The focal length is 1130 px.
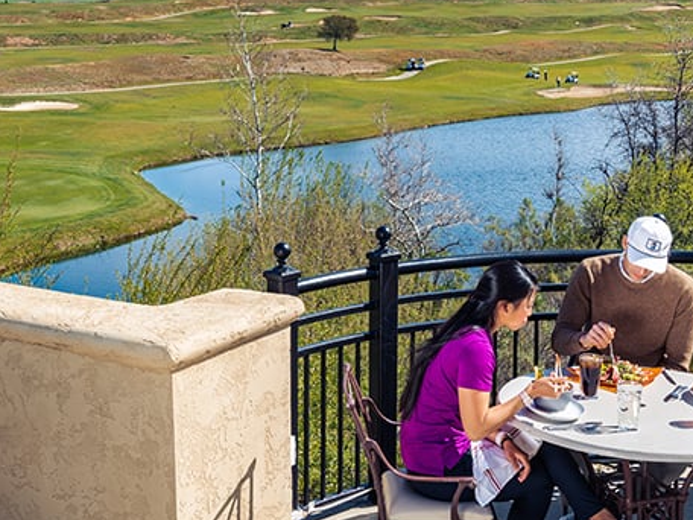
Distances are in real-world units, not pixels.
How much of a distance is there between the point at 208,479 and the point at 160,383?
0.52 m

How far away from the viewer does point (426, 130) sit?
62136mm

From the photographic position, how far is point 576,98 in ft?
244

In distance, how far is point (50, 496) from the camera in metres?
4.75

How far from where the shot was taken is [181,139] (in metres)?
55.4

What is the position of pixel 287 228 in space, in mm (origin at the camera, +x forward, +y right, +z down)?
(20765, -1074, -578)

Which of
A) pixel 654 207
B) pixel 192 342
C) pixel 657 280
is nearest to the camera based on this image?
pixel 192 342

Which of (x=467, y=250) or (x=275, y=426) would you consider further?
(x=467, y=250)

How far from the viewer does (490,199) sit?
42049 mm

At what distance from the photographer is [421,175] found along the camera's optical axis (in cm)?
3445

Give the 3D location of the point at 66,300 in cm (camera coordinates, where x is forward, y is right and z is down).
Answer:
(476, -118, 17)

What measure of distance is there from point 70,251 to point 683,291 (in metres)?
31.0

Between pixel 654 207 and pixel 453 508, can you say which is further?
pixel 654 207

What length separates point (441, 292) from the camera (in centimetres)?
570

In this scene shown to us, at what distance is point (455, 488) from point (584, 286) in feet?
4.24

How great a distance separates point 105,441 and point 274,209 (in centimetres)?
1627

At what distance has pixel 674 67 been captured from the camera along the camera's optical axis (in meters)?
42.6

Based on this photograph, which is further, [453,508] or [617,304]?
[617,304]

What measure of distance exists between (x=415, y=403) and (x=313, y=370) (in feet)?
30.8

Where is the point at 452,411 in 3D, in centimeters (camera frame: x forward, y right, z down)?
(468, 43, 62)

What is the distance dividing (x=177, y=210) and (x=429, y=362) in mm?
35684

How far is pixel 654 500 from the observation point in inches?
188

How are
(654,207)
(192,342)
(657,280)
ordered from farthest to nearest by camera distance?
1. (654,207)
2. (657,280)
3. (192,342)
